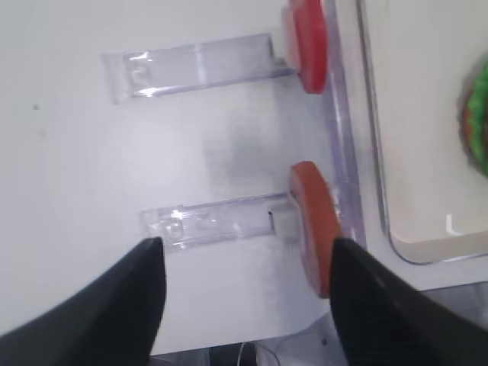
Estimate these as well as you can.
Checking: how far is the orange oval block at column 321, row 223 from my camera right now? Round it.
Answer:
22 cm
